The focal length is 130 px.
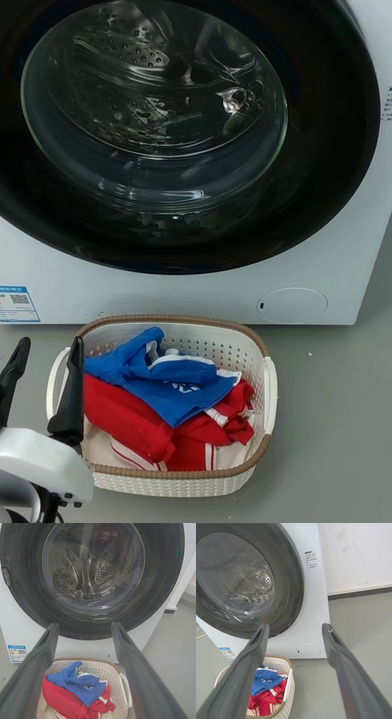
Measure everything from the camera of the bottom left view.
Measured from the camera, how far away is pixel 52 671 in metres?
0.49

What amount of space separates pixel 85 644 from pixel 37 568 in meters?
0.34

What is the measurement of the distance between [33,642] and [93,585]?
0.33 metres

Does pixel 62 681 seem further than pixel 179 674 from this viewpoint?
No

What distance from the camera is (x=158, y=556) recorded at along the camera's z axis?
0.37m

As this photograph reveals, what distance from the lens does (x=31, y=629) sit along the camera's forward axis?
0.49 meters

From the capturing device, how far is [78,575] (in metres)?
0.44

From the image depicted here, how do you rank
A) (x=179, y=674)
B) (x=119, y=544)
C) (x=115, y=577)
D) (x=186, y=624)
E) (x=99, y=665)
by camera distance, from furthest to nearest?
(x=186, y=624), (x=179, y=674), (x=99, y=665), (x=115, y=577), (x=119, y=544)

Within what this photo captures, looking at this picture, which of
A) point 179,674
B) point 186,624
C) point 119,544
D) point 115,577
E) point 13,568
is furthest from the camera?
point 186,624

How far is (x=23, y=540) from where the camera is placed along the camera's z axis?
30.8 cm

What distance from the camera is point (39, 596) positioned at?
39.5 centimetres

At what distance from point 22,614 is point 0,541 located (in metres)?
0.23

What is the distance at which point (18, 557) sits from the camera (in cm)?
32.3

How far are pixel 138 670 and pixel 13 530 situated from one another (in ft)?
1.27

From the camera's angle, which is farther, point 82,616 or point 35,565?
point 82,616

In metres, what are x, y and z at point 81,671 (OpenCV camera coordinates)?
(-0.069, 0.210, 0.558)

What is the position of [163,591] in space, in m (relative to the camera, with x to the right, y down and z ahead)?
(0.203, -0.091, 0.422)

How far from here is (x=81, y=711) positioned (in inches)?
15.87

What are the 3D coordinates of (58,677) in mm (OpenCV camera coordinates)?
(-130, 183, 431)

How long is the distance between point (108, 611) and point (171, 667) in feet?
1.92

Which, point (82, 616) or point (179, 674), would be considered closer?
point (82, 616)

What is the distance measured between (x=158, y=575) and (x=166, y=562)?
0.133 ft

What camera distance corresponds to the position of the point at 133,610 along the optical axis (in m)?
0.46
